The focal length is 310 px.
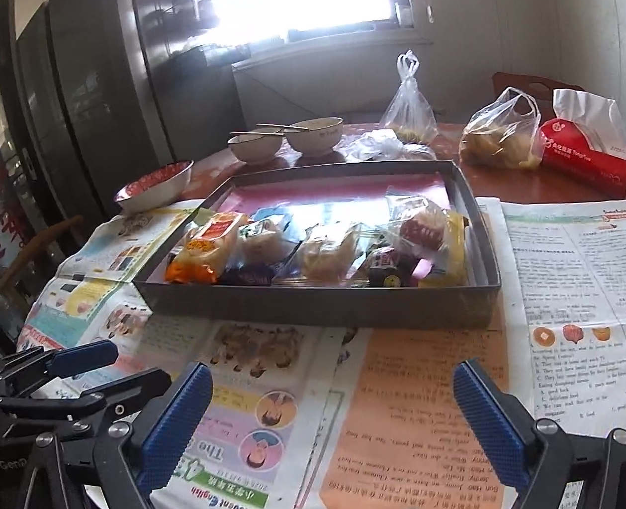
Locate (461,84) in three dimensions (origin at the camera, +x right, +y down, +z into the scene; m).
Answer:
(0.626, -0.758, 1.066)

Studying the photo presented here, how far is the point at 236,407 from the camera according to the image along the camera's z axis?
6.93 inches

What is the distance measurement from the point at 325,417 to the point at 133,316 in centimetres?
22.4

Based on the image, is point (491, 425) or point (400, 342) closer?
point (491, 425)

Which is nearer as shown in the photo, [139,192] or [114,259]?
[114,259]

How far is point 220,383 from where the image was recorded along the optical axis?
192 millimetres

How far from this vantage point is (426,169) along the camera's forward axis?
0.34 meters

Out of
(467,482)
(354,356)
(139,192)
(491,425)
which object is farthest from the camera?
(139,192)

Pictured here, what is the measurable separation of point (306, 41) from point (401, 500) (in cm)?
149.7

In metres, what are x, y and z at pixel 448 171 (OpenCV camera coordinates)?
(0.160, -0.102, 0.332)

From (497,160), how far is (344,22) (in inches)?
46.48

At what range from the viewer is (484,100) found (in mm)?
1069

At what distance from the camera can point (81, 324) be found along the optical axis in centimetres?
27.8

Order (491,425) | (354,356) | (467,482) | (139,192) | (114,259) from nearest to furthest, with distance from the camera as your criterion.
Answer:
(491,425) → (467,482) → (354,356) → (114,259) → (139,192)

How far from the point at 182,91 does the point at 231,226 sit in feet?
3.29

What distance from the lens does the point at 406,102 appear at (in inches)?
19.63

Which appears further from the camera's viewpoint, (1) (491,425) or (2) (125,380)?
(2) (125,380)

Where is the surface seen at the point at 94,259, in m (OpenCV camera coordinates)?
(-0.354, 0.001, 0.401)

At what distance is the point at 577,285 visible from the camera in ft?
0.62

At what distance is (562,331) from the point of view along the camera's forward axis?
0.531ft

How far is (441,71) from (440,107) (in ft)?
0.56

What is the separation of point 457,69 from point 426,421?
1383 millimetres

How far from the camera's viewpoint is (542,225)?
0.27 metres
